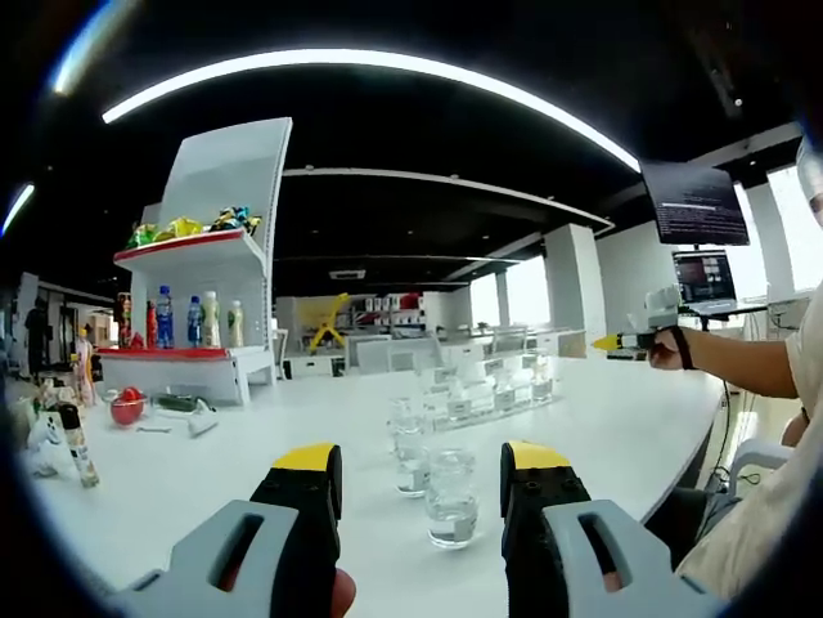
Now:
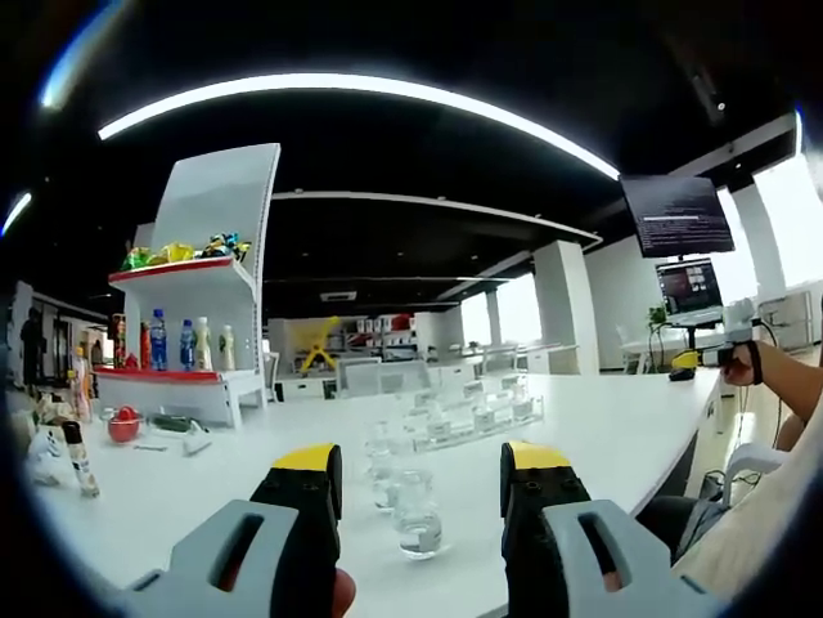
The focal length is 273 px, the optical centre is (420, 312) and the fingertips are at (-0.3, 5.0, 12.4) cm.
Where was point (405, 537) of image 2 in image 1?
[440, 525]
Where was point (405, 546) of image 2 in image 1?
[437, 534]
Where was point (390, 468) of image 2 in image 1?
[417, 448]
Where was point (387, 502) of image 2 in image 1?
[413, 486]
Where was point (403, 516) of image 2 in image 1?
[438, 502]
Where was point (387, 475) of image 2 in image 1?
[413, 456]
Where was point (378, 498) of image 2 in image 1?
[403, 482]
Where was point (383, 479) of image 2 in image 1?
[409, 460]
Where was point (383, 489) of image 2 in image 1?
[410, 471]
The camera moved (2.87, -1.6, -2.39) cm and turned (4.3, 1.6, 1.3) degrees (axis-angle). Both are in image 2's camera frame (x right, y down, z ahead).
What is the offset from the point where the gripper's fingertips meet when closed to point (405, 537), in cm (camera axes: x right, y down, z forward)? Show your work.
In image 1: (440, 525)
Lens distortion: too large to triangulate
Estimated depth ≈ 18.7 cm
Right of the camera ≈ -1.3 cm
Down from the camera ≈ 20.6 cm
From the fingertips = (right, down, depth) − fingertips = (-1.3, 20.6, 18.7) − (-0.3, 5.0, 12.4) = (-1.0, 15.6, 6.3) cm
Would the fingertips close on that exact spot? no
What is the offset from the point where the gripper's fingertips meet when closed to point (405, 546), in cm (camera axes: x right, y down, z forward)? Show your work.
In image 1: (437, 534)
Lens distortion: too large to triangulate
Estimated depth ≈ 18.7 cm
Right of the camera ≈ -1.4 cm
Down from the camera ≈ 22.0 cm
From the fingertips = (right, down, depth) − fingertips = (-1.4, 22.0, 18.7) − (-0.3, 5.0, 12.4) = (-1.1, 17.0, 6.3) cm
Would the fingertips close on that exact spot? no
